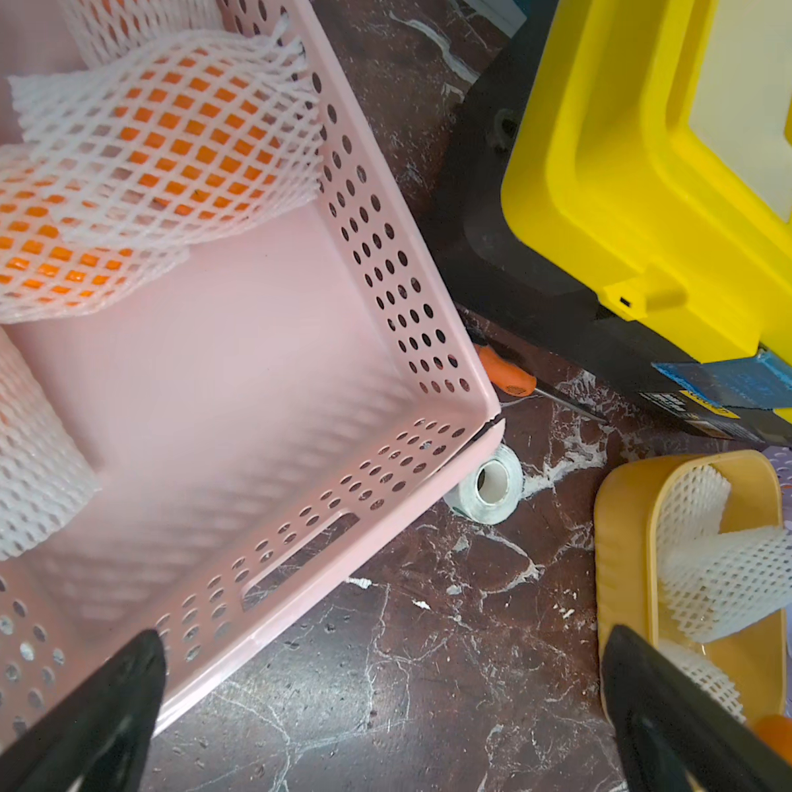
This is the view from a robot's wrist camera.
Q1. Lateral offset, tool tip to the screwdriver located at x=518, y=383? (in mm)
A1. right by 99 mm

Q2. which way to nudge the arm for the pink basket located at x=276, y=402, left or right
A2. left

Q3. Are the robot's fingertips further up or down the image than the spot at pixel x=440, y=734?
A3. up

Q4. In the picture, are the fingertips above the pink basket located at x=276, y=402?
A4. no

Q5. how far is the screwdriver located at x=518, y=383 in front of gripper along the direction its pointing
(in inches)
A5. 9.1 in

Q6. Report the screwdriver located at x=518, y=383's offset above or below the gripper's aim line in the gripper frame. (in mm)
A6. down by 52 mm

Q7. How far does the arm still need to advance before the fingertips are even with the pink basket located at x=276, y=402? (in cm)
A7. 18.1 cm

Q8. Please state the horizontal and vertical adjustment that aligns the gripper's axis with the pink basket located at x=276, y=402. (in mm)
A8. left by 66 mm / down by 40 mm

